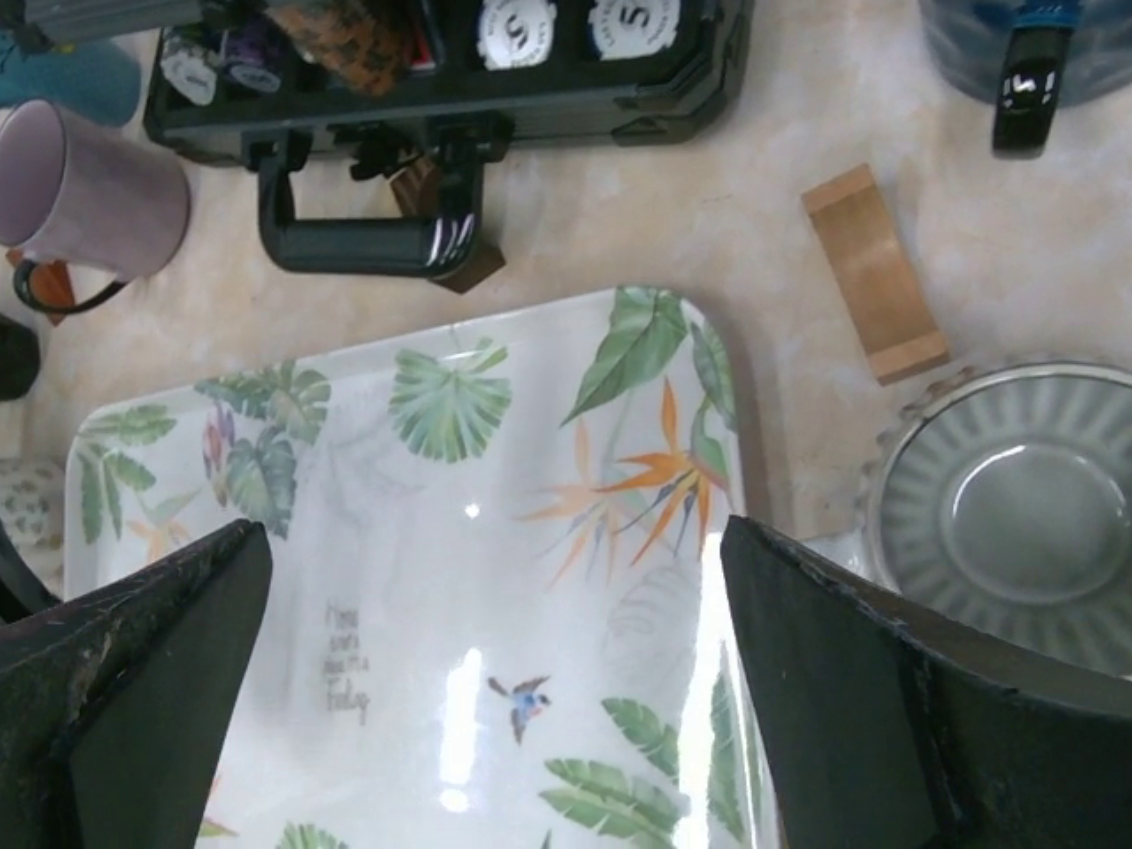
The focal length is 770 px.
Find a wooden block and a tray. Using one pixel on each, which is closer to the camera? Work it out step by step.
Wooden block: at (902, 340), depth ≈ 27.3 cm
Tray: at (480, 467), depth ≈ 36.5 cm
Comparison: 27.3 < 36.5
Closer to the camera: wooden block
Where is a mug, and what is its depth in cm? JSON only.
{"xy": [85, 75], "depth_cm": 50.0}
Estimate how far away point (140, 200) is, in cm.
46.7
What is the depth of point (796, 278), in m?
0.31
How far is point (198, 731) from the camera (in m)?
0.12
